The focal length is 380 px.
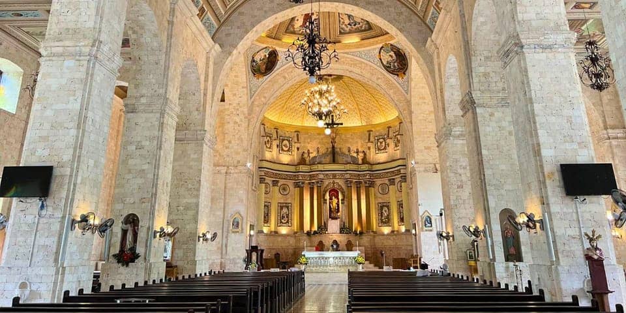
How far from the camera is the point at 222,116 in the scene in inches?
763

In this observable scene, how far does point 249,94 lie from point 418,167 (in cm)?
919

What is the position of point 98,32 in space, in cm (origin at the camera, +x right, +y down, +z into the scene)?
(-401, -232, 718)

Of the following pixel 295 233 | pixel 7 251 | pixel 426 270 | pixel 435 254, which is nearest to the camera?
pixel 7 251

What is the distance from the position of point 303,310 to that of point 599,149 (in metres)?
12.9

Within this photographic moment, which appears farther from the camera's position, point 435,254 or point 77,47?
point 435,254

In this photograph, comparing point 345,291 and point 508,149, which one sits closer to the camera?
point 508,149

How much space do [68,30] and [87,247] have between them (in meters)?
4.02

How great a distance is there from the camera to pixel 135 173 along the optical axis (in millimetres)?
9805

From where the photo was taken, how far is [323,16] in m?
18.8

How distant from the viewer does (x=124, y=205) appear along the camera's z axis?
963 cm

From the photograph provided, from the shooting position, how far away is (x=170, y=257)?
39.7 ft

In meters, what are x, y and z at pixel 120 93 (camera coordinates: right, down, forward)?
(-8.76, -2.86, 17.44)

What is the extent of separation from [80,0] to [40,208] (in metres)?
3.99

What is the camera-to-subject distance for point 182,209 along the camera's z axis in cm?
1280

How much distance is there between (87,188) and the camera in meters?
6.88

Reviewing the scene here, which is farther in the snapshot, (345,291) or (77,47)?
(345,291)

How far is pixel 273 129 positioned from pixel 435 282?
18853mm

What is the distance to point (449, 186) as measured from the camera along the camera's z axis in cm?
1248

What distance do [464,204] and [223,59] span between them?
9.96m

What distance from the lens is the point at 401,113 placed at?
19.7 metres

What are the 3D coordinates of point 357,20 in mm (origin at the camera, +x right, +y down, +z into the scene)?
(2179, -6730, 18984)

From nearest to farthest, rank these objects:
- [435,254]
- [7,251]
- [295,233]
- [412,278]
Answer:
[7,251] < [412,278] < [435,254] < [295,233]
